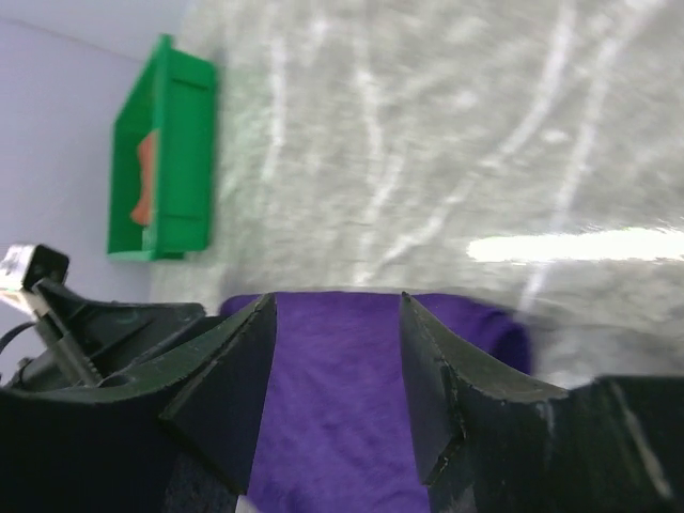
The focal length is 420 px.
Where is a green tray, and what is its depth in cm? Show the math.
Location: (172, 98)
Endpoints: (157, 259), (169, 36)
Apparent span = sqrt((169 - 157)**2 + (259 - 36)**2) = 223 px
True span ~ 23.9 cm
Distance = focal length * true span / apparent span = 420 * 23.9 / 223 = 45.0 cm
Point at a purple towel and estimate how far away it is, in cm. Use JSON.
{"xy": [333, 448], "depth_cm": 25.7}
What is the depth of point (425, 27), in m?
0.218
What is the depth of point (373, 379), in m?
0.232
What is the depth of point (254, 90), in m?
0.393
